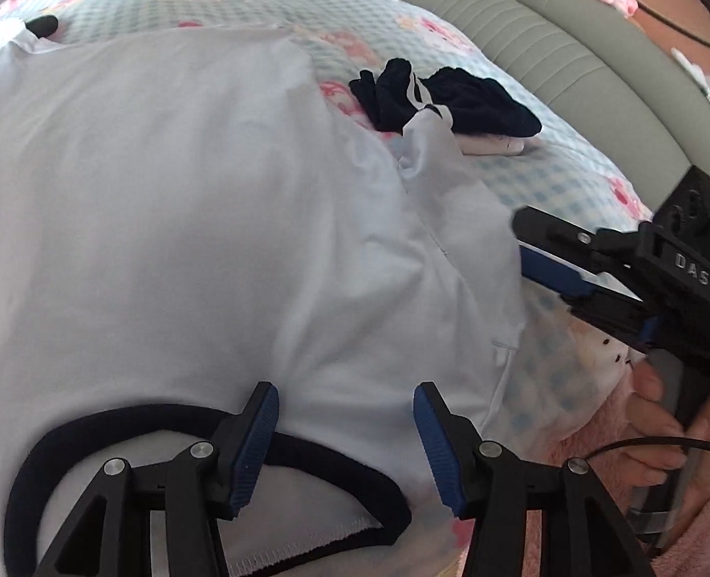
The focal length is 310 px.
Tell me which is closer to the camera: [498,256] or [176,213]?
[176,213]

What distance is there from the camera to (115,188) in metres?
0.107

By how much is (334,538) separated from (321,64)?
1.350ft

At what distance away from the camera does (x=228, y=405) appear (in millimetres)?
95

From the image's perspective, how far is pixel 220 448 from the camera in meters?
0.073

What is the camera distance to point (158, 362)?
0.088 meters

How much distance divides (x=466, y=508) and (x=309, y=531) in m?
0.060

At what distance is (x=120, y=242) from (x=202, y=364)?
5.9 cm

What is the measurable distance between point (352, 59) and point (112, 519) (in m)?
0.510

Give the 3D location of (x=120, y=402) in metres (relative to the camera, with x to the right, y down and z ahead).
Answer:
(-0.076, 0.036, 0.076)

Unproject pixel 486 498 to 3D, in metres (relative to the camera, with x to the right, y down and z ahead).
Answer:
(0.032, 0.049, 0.058)

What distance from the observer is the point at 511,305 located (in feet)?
0.515

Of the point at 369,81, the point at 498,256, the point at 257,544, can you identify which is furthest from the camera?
the point at 369,81

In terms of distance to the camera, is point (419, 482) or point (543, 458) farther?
point (543, 458)

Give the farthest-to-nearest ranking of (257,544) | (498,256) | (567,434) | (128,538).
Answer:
(567,434), (498,256), (257,544), (128,538)

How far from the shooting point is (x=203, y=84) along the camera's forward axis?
176 mm

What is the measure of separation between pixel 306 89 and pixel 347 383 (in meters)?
0.204

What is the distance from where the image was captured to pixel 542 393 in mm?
171

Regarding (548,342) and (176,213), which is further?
(548,342)

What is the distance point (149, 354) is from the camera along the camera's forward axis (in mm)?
87

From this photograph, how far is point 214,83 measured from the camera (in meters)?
0.180

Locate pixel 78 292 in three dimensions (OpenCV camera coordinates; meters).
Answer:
(-0.099, -0.001, 0.080)

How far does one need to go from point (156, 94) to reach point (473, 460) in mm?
268
